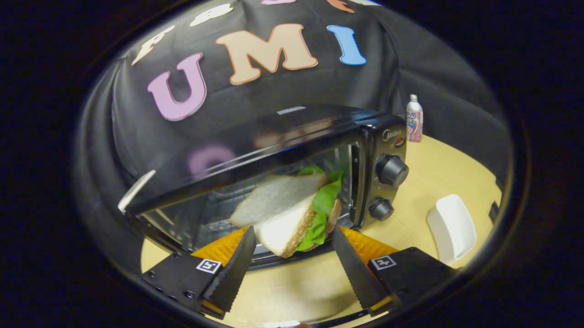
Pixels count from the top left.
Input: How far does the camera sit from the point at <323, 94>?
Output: 54.2 cm
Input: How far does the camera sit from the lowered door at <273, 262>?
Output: 17.6 cm
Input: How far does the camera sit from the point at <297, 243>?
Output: 13.0 cm
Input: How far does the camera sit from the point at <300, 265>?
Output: 18.4 cm
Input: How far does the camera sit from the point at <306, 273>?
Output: 16.9 cm
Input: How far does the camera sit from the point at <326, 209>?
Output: 14.5 cm
